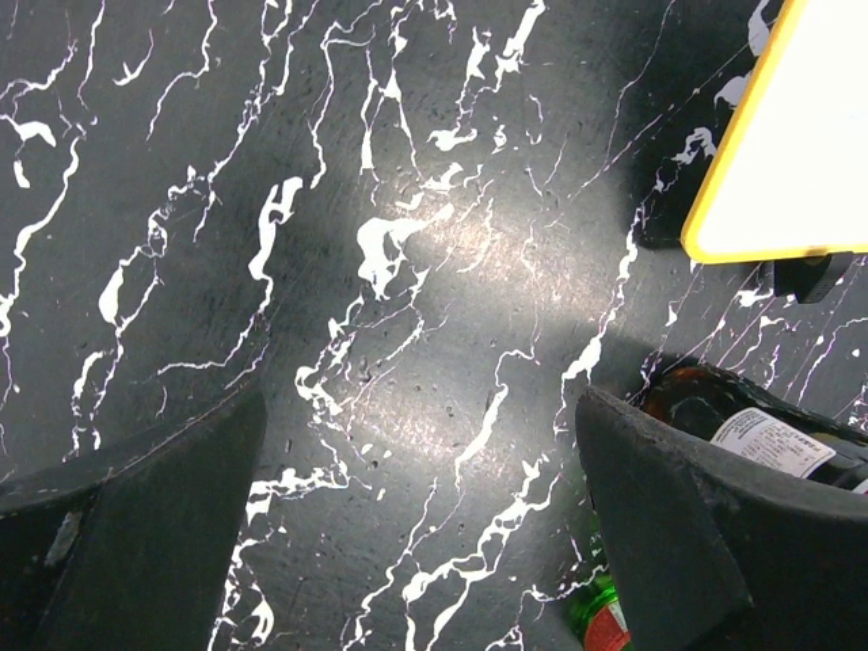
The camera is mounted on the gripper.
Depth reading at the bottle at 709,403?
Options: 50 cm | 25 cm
25 cm
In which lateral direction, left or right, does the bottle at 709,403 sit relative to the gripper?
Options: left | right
right
